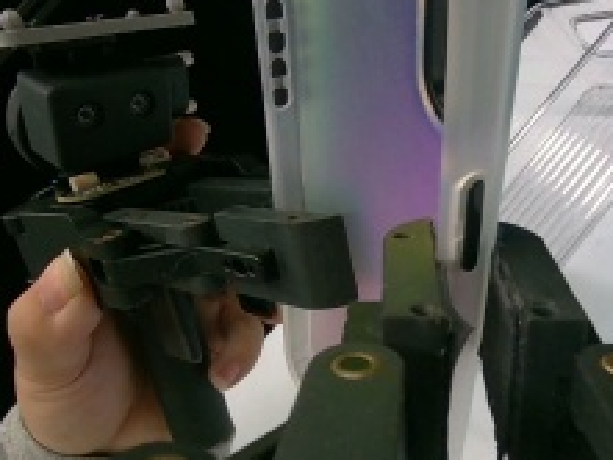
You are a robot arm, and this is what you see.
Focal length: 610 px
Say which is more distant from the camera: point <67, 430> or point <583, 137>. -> point <583, 137>
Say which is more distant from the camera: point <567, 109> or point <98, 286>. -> point <567, 109>
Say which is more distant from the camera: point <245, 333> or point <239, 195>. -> point <245, 333>
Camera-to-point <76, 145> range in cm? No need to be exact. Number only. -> 21
